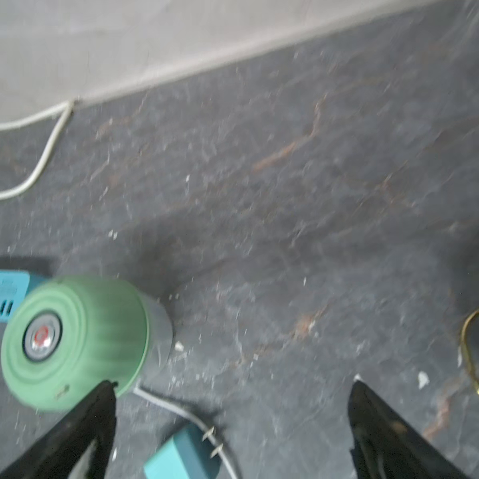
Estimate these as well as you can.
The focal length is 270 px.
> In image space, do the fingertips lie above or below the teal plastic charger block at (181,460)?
Above.
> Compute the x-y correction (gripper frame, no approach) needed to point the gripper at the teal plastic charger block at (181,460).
Left 1.7 inches; down 5.8 inches.
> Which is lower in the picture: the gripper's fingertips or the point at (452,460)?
The point at (452,460).
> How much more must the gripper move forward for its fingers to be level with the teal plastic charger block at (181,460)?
2.1 inches.
